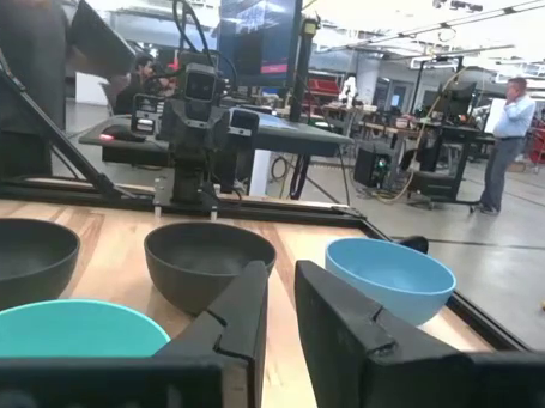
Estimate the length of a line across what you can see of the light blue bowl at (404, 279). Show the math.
Actual size ≈ 14.8 cm
Edges: (342, 239), (443, 305)
Size in the image = √((443 − 342)² + (305 − 239)²) = 121 px
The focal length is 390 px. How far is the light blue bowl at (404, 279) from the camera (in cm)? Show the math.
Depth = focal length × actual size / size in the image = 390 × 14.8 / 121 = 47.7 cm
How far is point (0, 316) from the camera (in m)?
0.268
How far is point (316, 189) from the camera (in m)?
4.186
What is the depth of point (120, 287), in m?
0.472
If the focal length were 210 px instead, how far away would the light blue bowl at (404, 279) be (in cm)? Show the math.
Depth = focal length × actual size / size in the image = 210 × 14.8 / 121 = 25.7 cm
